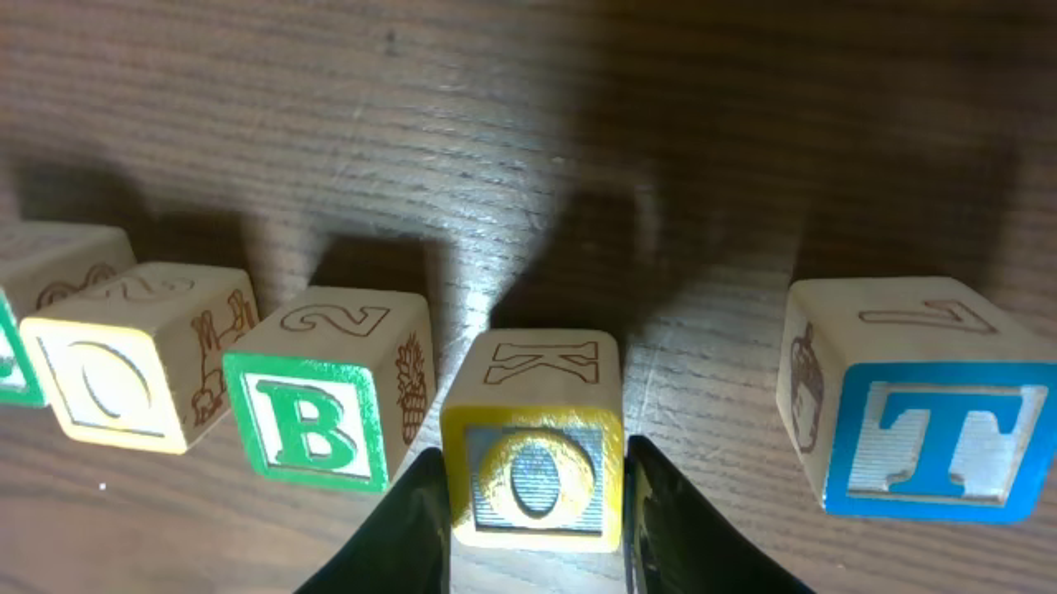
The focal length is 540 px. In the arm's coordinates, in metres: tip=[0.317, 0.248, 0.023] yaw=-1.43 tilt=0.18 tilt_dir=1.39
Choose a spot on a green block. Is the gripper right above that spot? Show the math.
Green block: pixel (303, 398)
Going straight down, the gripper lands at: (522, 491)
Gap right in the picture ≈ -0.042 m
Gap up in the picture ≈ 0.013 m
Picture right, in the arm's axes = (cos(yaw), sin(yaw)) = (cos(-1.43), sin(-1.43)) = (0.140, -0.990)
Picture up, in the arm's axes = (-sin(yaw), cos(yaw)) = (0.990, 0.140)
Move = gap right × picture right + gap up × picture up = -0.042 × (0.140, -0.990) + 0.013 × (0.990, 0.140) = (0.007, 0.043) m
Goal = tip + move = (0.317, 0.248) + (0.007, 0.043) = (0.324, 0.291) m
Distance to move = √(0.007² + 0.043²) = 0.044 m
Lined up (within 0.02 m)? 0.044 ≥ 0.02, so no
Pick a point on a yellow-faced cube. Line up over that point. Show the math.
Yellow-faced cube: pixel (534, 405)
Going straight down, the gripper lands at: (522, 491)
Gap right in the picture ≈ 0.002 m
Gap up in the picture ≈ 0.018 m
Picture right, in the arm's axes = (cos(yaw), sin(yaw)) = (cos(-1.43), sin(-1.43)) = (0.140, -0.990)
Picture up, in the arm's axes = (-sin(yaw), cos(yaw)) = (0.990, 0.140)
Move = gap right × picture right + gap up × picture up = 0.002 × (0.140, -0.990) + 0.018 × (0.990, 0.140) = (0.018, 0.001) m
Goal = tip + move = (0.317, 0.248) + (0.018, 0.001) = (0.335, 0.249) m
Distance to move = √(0.018² + 0.001²) = 0.018 m
Lined up before moving (within 0.02 m)? 0.018 < 0.02, so yes
